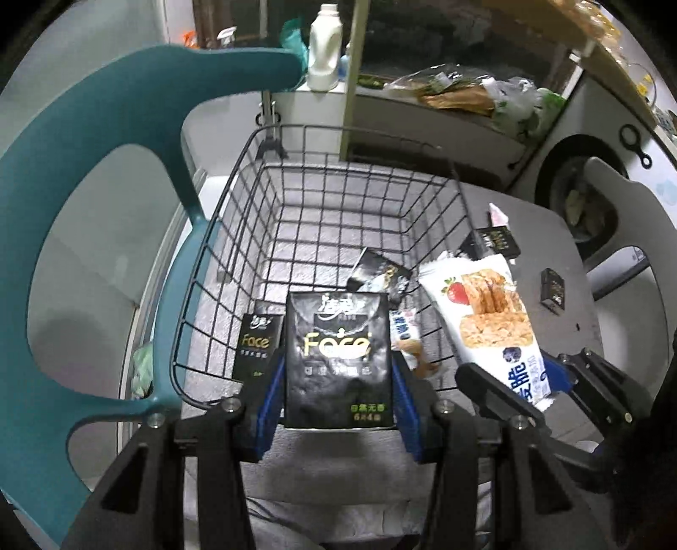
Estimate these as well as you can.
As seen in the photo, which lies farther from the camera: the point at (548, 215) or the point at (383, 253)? The point at (548, 215)
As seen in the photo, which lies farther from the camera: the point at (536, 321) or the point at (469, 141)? The point at (469, 141)
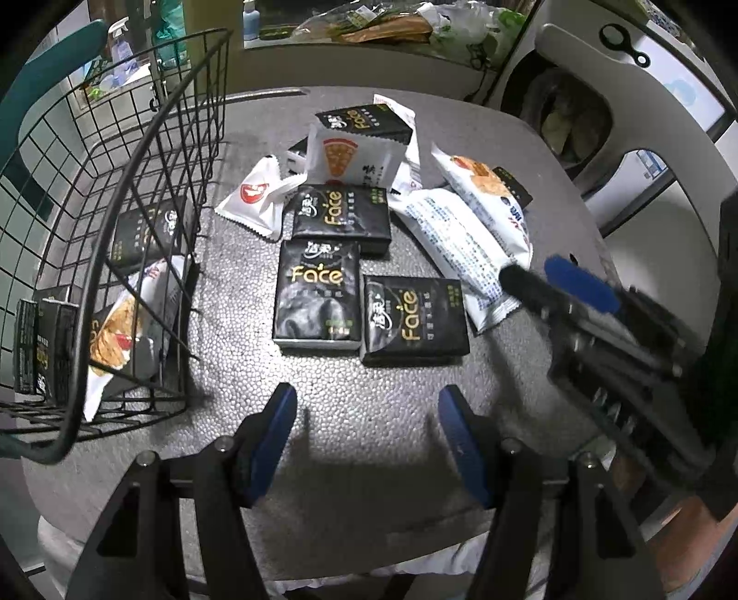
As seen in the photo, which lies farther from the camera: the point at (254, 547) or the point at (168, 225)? The point at (168, 225)
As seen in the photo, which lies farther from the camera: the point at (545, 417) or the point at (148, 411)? The point at (545, 417)
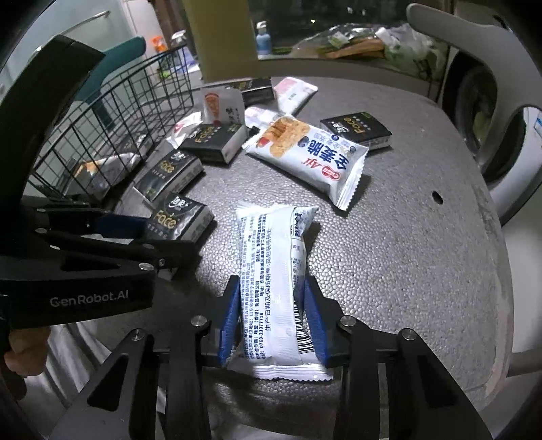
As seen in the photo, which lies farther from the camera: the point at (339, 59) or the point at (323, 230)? The point at (339, 59)
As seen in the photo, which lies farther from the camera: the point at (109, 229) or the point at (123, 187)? The point at (123, 187)
